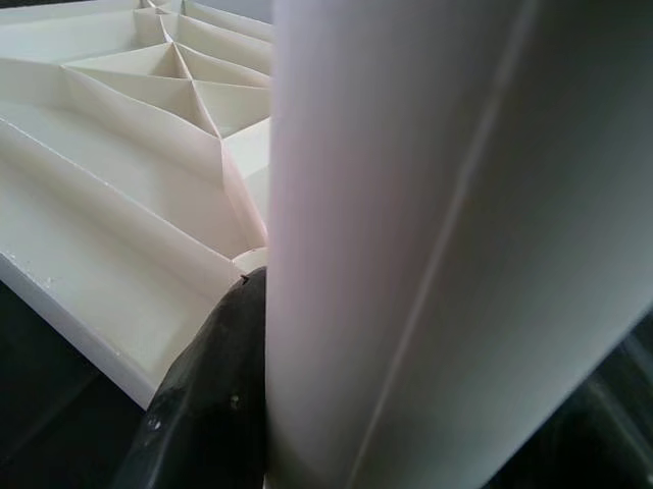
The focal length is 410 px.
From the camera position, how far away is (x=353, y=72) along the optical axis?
0.04 meters

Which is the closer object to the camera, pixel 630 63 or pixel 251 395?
pixel 630 63

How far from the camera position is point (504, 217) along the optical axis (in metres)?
0.04

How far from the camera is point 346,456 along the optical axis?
57 mm

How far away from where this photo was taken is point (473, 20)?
0.121 ft

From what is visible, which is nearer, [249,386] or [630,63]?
[630,63]

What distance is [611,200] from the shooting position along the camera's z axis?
4.3 cm

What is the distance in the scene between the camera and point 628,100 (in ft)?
0.13

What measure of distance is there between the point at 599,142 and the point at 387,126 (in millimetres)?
21

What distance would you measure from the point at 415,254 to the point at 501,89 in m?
0.02

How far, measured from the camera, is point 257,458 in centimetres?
6.1

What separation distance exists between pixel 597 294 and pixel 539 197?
0.02m

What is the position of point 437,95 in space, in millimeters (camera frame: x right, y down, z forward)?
(11, -14, 40)

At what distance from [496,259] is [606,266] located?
14mm

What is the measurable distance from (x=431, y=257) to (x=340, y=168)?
0.01 meters

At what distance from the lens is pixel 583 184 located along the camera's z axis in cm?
4.2

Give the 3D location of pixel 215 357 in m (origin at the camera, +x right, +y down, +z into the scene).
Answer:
(-0.016, 0.017, 0.060)

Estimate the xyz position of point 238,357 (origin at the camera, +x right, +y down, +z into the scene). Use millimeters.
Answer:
(-13, 17, 60)

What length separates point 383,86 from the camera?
4.1 cm
